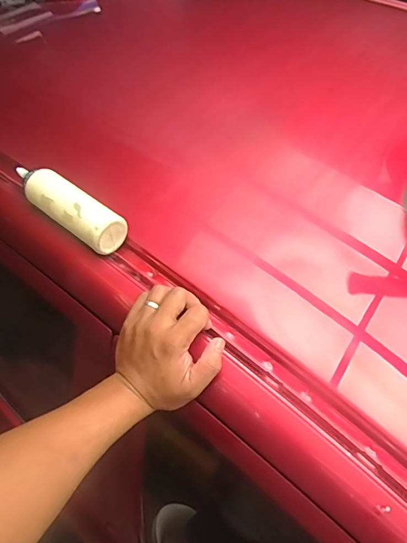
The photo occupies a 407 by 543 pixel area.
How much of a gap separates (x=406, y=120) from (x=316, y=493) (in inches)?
22.62

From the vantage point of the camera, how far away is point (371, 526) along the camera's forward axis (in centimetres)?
37.6

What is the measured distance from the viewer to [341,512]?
387mm

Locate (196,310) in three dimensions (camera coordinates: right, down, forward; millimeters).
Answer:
(-7, 42, 426)

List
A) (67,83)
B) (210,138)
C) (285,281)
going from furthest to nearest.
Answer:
(67,83) > (210,138) > (285,281)

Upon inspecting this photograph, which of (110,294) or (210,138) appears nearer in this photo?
(110,294)

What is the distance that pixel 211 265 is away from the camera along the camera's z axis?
51.7 centimetres

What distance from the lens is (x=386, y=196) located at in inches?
22.28

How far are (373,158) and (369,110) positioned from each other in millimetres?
115

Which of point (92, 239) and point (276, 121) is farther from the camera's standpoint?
point (276, 121)

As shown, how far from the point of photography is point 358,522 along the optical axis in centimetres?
38.1

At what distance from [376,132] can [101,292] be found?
49.0 cm

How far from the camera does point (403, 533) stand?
0.372 metres

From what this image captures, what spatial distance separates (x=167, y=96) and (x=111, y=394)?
1.594 ft

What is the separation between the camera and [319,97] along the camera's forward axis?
68.4 cm

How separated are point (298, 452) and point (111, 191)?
403 mm

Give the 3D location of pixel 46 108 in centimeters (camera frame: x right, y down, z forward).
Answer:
(-26.5, -27.4, 67.8)

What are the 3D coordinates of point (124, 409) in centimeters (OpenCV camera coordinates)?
(-8.0, 13.9, 40.7)

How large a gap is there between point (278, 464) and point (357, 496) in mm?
79

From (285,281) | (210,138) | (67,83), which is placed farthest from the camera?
(67,83)

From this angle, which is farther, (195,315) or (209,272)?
(209,272)

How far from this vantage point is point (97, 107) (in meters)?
0.627

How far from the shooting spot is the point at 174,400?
426mm
